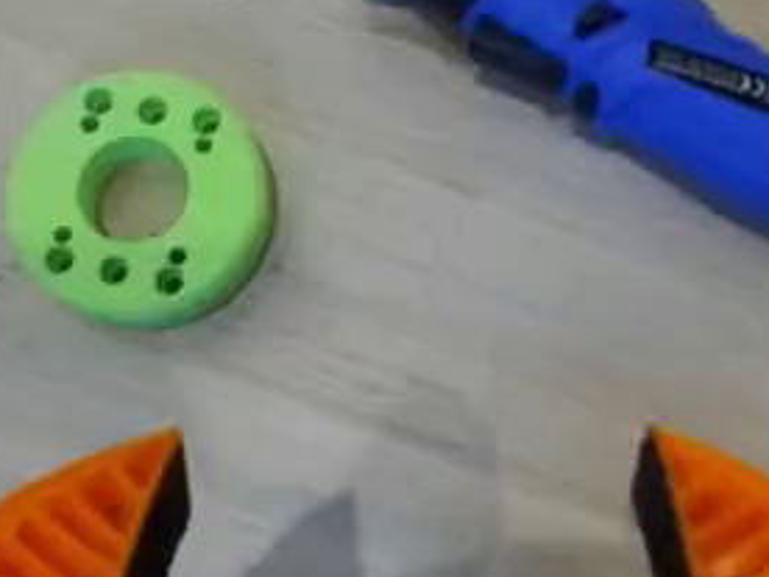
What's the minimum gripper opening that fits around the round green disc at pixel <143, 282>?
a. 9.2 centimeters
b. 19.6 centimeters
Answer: a.
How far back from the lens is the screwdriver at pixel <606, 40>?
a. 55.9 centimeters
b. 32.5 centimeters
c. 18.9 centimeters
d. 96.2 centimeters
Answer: b.
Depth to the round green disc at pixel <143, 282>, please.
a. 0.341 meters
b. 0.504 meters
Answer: a.
